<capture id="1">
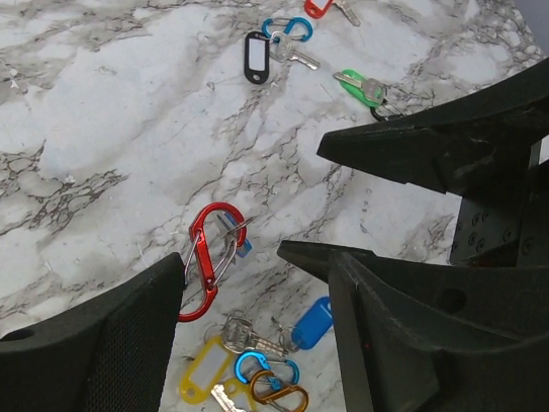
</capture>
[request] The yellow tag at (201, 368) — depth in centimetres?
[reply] 26.6
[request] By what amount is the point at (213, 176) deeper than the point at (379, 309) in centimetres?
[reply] 22.1
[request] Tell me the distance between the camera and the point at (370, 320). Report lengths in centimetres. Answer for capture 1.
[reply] 8.8
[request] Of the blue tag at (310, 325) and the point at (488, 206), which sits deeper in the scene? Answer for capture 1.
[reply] blue tag at (310, 325)
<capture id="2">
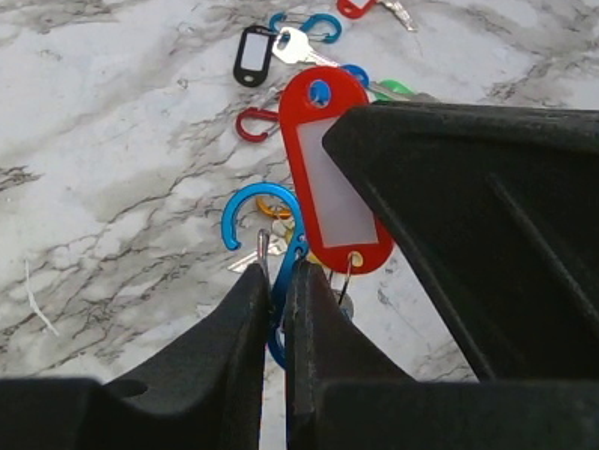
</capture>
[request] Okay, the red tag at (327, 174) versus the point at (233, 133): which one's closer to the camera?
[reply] red tag at (327, 174)
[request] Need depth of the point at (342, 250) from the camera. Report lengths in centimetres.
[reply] 14.3
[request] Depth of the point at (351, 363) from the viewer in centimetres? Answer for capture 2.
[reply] 8.4
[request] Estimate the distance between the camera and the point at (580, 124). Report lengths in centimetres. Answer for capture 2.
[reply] 9.9
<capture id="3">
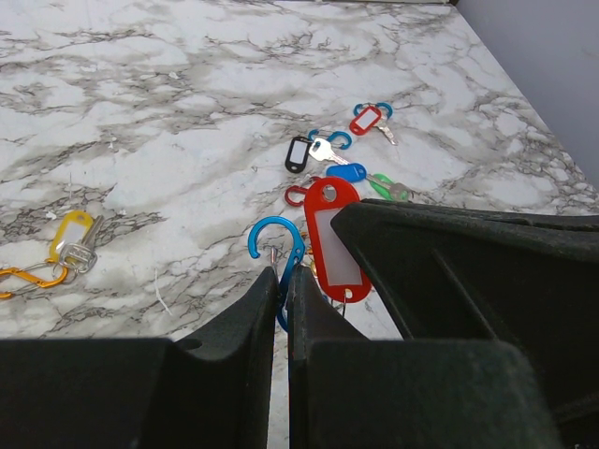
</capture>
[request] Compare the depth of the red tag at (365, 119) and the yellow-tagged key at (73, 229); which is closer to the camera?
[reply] yellow-tagged key
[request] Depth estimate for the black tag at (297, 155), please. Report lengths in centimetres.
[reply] 39.7
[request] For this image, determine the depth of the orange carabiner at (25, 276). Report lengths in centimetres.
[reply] 27.7
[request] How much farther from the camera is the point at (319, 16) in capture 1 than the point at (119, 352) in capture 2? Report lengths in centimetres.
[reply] 9.7
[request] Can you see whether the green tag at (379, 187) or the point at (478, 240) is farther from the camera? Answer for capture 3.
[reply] green tag at (379, 187)
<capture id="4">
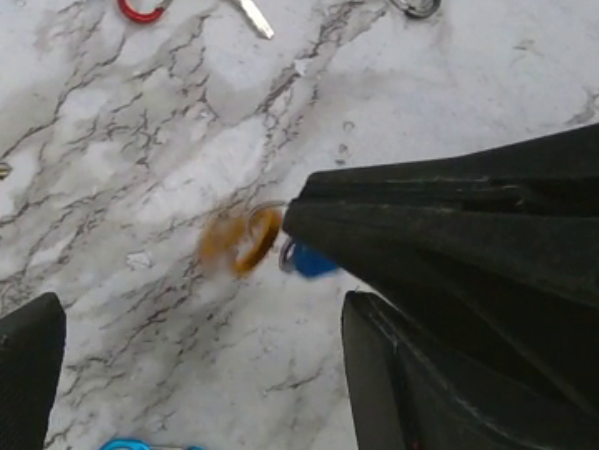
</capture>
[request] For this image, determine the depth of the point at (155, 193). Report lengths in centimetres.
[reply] 28.0
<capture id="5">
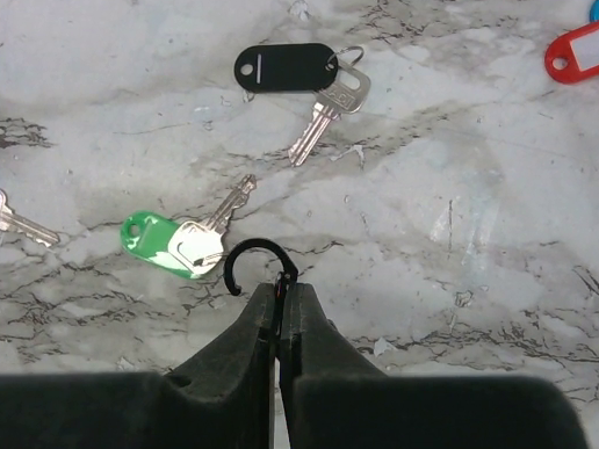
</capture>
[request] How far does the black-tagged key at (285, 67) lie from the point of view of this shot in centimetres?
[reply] 21.4
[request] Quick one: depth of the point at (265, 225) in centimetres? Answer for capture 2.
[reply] 33.7
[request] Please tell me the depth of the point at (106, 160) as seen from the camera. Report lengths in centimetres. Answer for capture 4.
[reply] 27.5
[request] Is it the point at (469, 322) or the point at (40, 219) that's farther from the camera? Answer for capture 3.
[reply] point at (40, 219)
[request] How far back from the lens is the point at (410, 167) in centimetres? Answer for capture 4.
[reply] 14.5
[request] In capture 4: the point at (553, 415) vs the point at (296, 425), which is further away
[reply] point at (296, 425)
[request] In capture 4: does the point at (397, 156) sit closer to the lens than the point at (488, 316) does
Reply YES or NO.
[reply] NO
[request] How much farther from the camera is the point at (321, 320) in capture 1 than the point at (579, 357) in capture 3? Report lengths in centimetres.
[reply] 21.8
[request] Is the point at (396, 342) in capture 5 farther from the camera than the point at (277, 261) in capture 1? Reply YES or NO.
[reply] NO
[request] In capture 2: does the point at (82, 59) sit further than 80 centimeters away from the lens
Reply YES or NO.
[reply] NO
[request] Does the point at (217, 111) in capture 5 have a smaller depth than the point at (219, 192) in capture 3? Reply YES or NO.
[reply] YES
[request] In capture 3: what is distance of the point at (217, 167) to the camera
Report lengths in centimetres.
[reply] 36.9
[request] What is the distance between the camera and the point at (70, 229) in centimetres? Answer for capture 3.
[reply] 29.8
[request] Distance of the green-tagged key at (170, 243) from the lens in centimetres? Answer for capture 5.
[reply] 21.7
